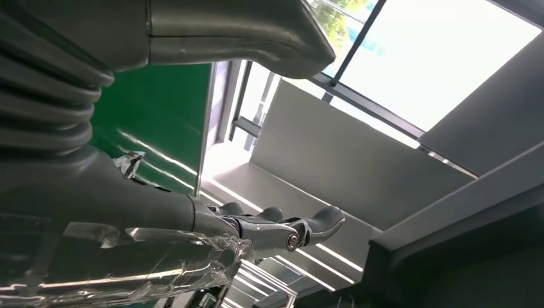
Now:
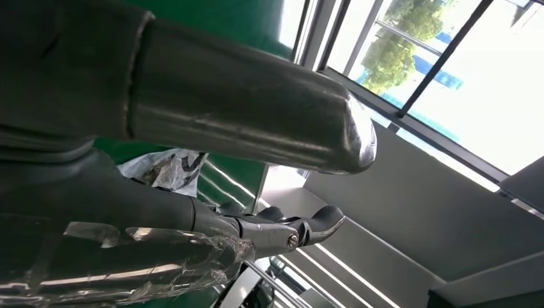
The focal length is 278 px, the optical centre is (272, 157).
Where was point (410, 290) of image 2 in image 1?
[353, 242]
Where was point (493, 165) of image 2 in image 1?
[412, 124]
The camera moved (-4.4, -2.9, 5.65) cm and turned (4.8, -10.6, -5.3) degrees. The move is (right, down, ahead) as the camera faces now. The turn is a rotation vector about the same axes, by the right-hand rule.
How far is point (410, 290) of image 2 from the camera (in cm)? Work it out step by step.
Match in image 1: (353, 242)
Lens distortion: small
Without the rotation = (353, 242) rotated by (-4.8, 10.6, 5.3) degrees = (406, 286)
Parallax in x = 406 - 410 = -4 px, too small to triangulate
Depth ~ 363.8 cm
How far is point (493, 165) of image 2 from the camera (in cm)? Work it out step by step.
Match in image 1: (412, 124)
Lens distortion: small
Without the rotation = (412, 124) rotated by (-4.8, 10.6, 5.3) degrees = (485, 162)
Parallax in x = 485 - 493 = -8 px, too small to triangulate
Depth ~ 271.2 cm
